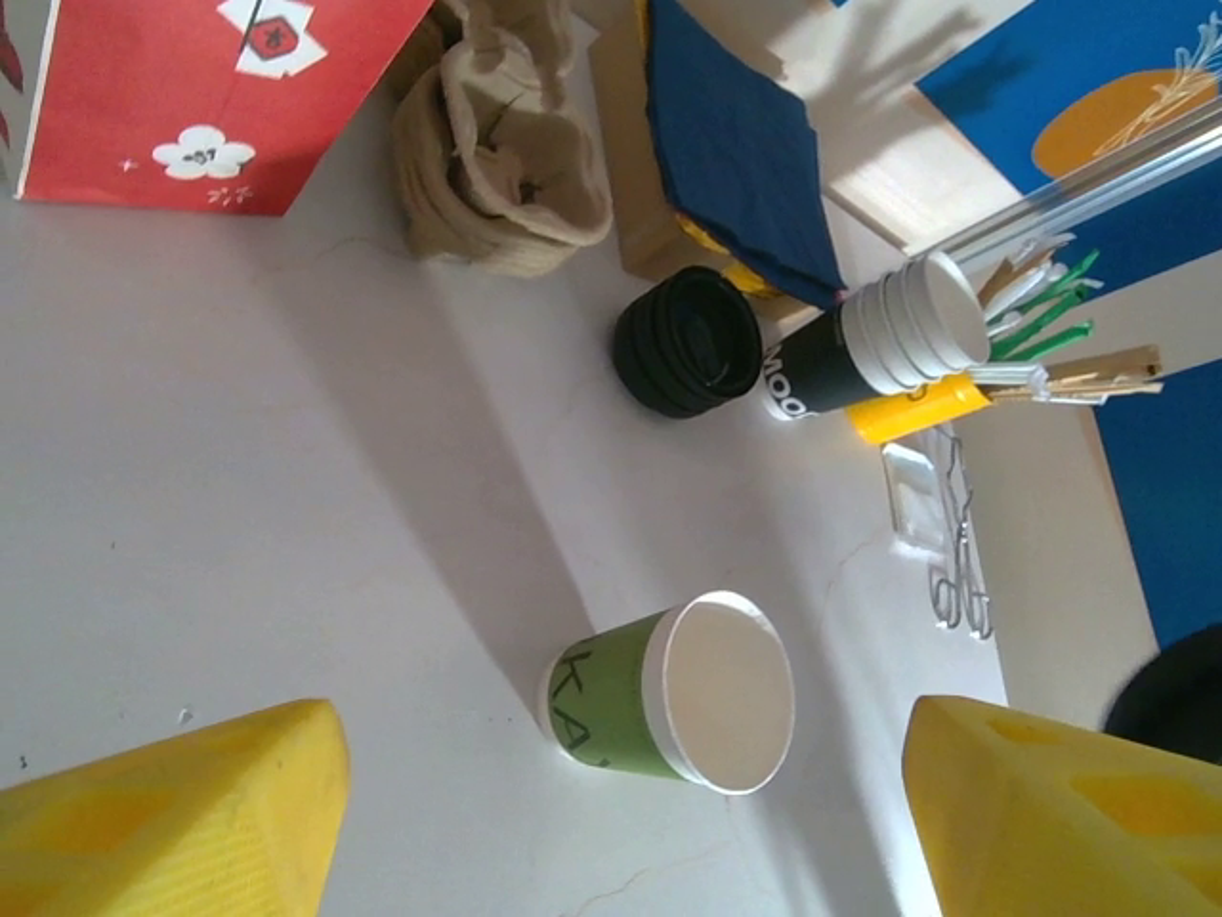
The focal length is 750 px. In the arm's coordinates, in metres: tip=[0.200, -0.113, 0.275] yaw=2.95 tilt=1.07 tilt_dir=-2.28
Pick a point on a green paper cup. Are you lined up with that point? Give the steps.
Green paper cup: pixel (655, 673)
Going straight down, the gripper lands at: (149, 774)
Gap right in the image ~ 0.160 m
Gap up in the image ~ 0.040 m
Image right, in the arm's axes = (cos(yaw), sin(yaw)) = (cos(2.95), sin(2.95)) = (-0.982, 0.190)
Image up, in the arm's axes = (-sin(yaw), cos(yaw)) = (-0.190, -0.982)
Move = gap right * image right + gap up * image up = 0.160 * (-0.982, 0.190) + 0.040 * (-0.190, -0.982) = (-0.165, -0.009) m
New position = tip + move = (0.200, -0.113) + (-0.165, -0.009) = (0.035, -0.122) m
Distance to move = sqrt((-0.165)**2 + (-0.009)**2) = 0.165 m
Lined up (within 0.02 m)? 0.165 >= 0.02, so no
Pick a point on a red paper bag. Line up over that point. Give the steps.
Red paper bag: pixel (138, 104)
Going straight down, the gripper lands at: (149, 774)
Gap right in the image ~ -0.069 m
Gap up in the image ~ 0.219 m
Image right, in the arm's axes = (cos(yaw), sin(yaw)) = (cos(2.95), sin(2.95)) = (-0.982, 0.190)
Image up, in the arm's axes = (-sin(yaw), cos(yaw)) = (-0.190, -0.982)
Move = gap right * image right + gap up * image up = -0.069 * (-0.982, 0.190) + 0.219 * (-0.190, -0.982) = (0.026, -0.228) m
New position = tip + move = (0.200, -0.113) + (0.026, -0.228) = (0.226, -0.341) m
Distance to move = sqrt(0.026**2 + (-0.228)**2) = 0.229 m
Lined up to begin with (within 0.02 m)? 0.229 >= 0.02, so no
